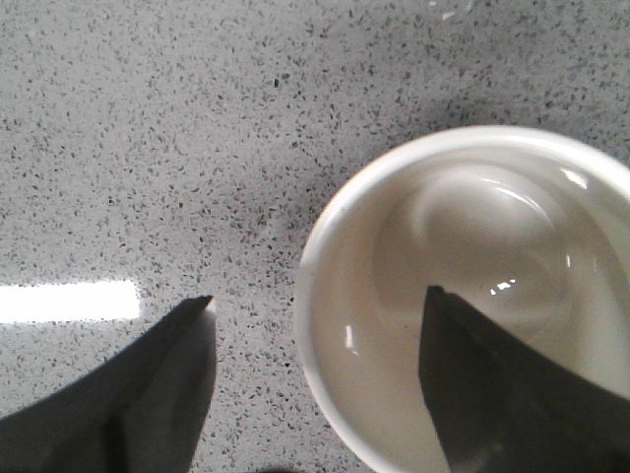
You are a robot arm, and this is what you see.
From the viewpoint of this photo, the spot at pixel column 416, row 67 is 20.0 centimeters away.
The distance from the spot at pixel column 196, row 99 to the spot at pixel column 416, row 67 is 10.0 centimeters.
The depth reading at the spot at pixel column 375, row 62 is 20.4 centimeters.
